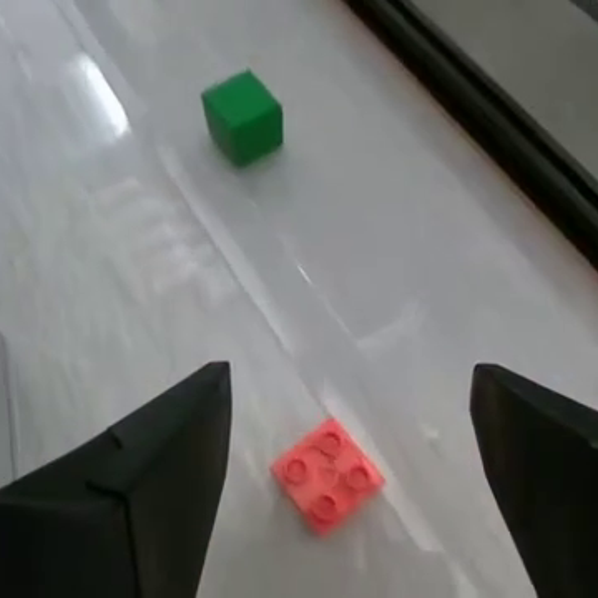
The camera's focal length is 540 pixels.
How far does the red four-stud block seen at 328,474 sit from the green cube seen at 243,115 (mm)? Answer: 175 mm
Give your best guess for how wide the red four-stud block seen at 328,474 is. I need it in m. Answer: 0.033 m
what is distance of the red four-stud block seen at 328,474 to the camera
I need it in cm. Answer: 20.7 cm
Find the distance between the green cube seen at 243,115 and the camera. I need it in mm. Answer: 268 mm
